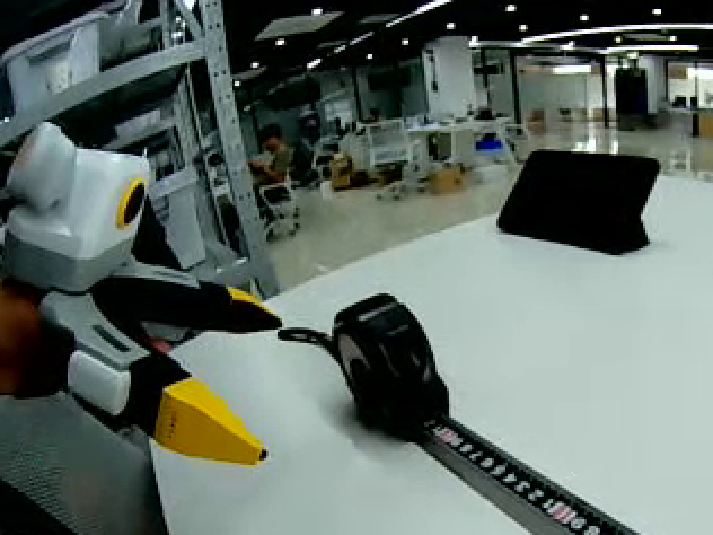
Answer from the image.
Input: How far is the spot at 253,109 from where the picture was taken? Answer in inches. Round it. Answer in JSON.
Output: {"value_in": 216}
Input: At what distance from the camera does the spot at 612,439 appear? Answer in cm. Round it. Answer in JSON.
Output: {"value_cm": 25}
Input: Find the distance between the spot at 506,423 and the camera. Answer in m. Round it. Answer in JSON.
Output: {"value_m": 0.29}
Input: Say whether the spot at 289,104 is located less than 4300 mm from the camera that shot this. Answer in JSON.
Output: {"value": false}
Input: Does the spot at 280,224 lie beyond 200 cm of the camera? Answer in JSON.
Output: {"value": true}
